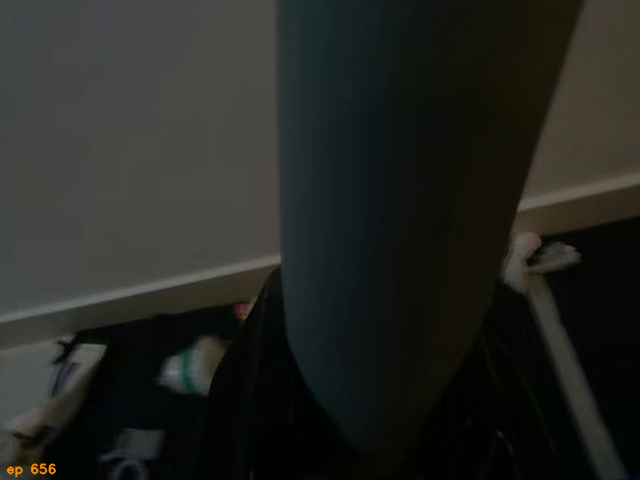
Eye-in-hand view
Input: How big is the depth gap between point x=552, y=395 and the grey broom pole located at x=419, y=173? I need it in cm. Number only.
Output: 52.4
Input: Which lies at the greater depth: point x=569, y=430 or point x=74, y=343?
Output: point x=74, y=343
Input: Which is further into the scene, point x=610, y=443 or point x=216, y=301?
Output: point x=216, y=301
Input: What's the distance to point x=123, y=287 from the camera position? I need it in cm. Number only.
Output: 77.7
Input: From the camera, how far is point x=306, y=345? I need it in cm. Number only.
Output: 6.3
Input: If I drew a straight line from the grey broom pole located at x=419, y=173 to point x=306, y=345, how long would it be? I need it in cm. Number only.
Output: 2.6
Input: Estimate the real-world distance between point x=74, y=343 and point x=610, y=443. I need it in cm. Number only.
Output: 79.0
